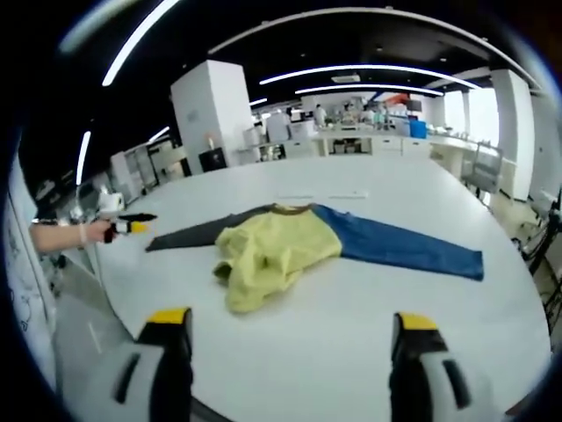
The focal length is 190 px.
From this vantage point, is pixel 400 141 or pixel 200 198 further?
pixel 400 141

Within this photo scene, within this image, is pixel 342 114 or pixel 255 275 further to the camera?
pixel 342 114

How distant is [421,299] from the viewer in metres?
0.204

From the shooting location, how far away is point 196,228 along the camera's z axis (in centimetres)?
54.5

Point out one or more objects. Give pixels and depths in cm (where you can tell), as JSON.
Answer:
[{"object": "crumpled garment", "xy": [273, 251], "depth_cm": 32.5}, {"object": "dark ceiling", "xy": [369, 35]}, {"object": "table", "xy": [351, 352], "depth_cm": 18.0}]

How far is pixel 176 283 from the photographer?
0.338 metres

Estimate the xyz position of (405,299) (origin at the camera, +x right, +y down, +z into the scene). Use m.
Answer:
(0.168, 0.107, 0.215)

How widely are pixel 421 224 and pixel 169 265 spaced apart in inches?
24.65

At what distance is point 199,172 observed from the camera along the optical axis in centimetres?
311.2

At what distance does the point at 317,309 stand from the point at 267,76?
5999 millimetres

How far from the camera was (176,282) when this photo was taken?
339mm

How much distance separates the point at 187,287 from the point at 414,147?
2.586 metres

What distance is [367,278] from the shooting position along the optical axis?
271mm

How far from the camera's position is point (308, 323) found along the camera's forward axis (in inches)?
9.02

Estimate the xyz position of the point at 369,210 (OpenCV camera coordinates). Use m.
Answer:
(0.210, -0.039, 0.454)

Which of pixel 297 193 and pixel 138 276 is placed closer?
pixel 138 276

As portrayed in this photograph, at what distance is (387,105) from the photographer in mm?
4550

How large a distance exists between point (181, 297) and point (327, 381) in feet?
0.981
